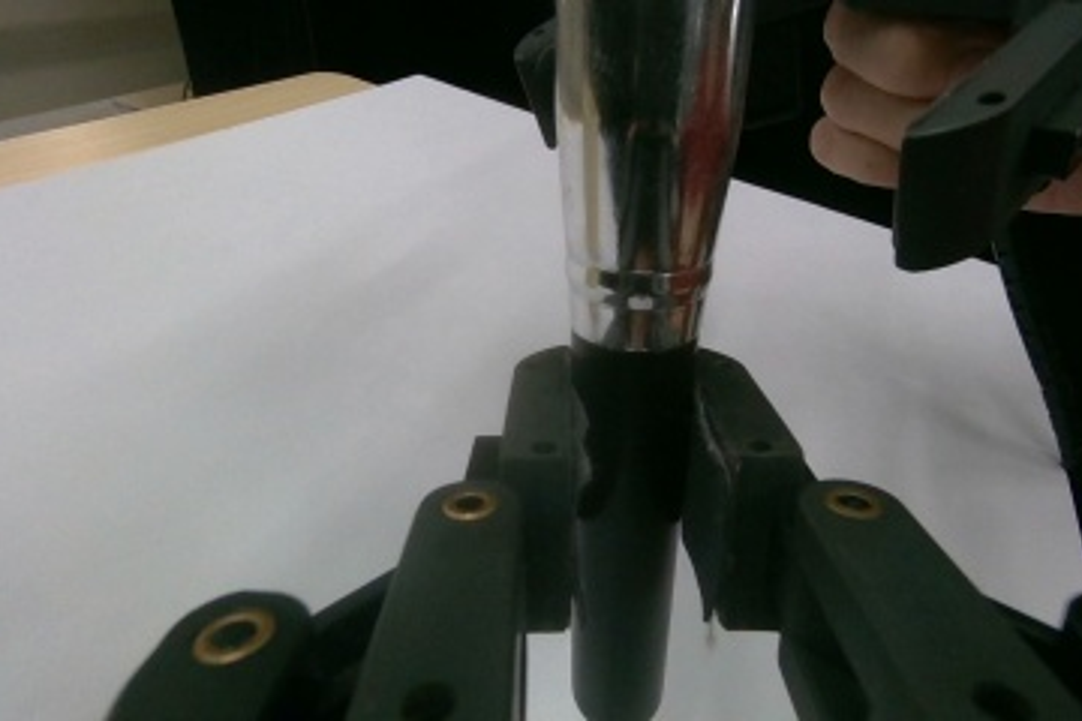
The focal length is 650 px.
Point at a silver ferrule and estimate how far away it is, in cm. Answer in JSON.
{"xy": [653, 52], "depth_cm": 6.2}
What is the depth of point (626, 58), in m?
0.061
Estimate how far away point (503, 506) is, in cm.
6.9
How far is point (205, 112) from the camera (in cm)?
47.7
